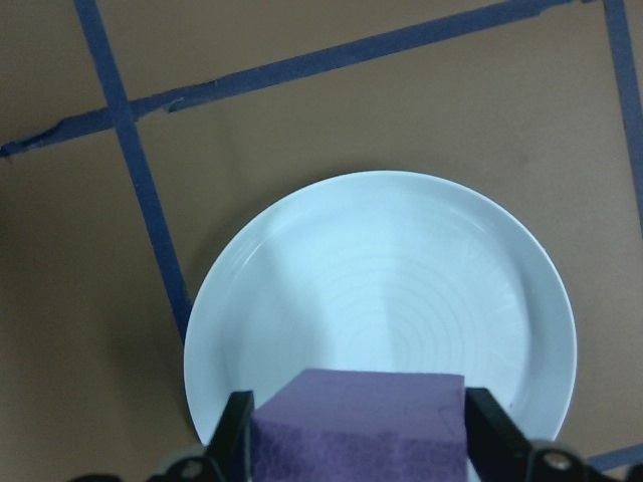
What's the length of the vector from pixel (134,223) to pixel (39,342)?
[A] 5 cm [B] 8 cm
[B] 8 cm
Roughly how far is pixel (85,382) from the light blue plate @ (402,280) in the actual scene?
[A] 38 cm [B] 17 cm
[B] 17 cm
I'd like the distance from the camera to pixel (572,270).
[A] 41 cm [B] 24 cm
[B] 24 cm
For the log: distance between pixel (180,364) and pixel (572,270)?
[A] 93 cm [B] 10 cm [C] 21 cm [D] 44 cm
[C] 21 cm
